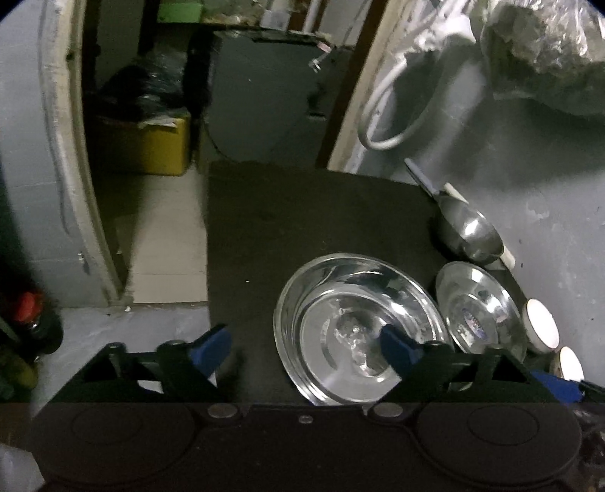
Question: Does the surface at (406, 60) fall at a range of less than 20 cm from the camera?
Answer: no

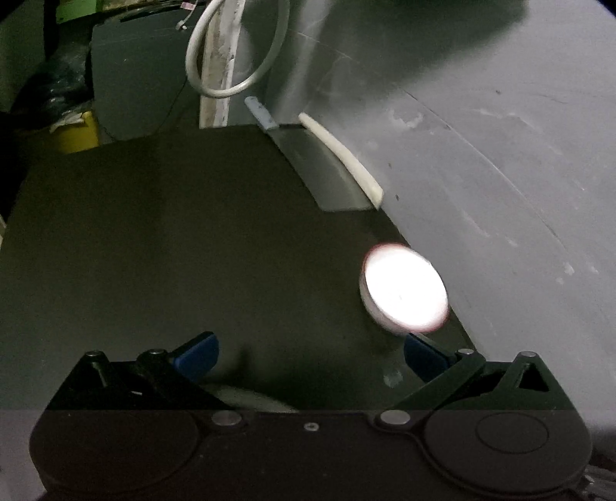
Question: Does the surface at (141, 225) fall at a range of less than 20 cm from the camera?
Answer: no

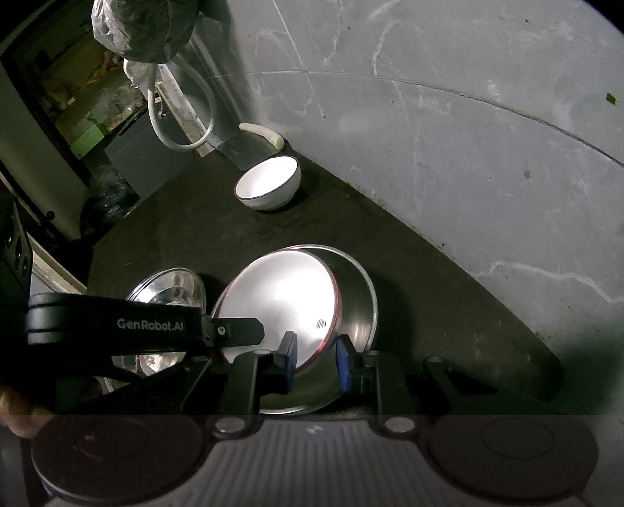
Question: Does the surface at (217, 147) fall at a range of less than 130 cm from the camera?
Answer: yes

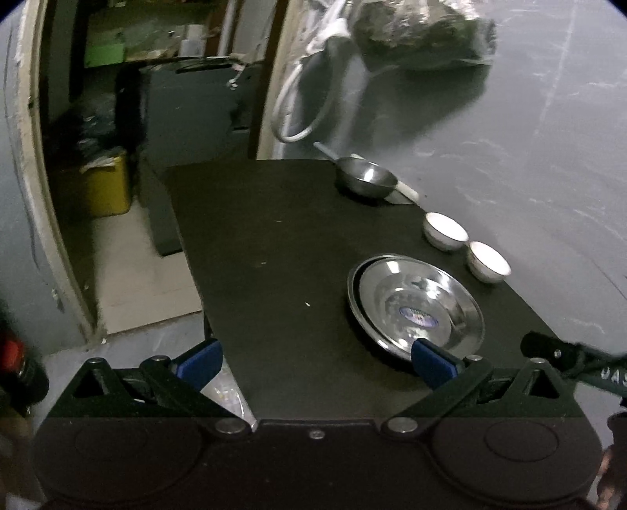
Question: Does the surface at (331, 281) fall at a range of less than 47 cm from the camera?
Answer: yes

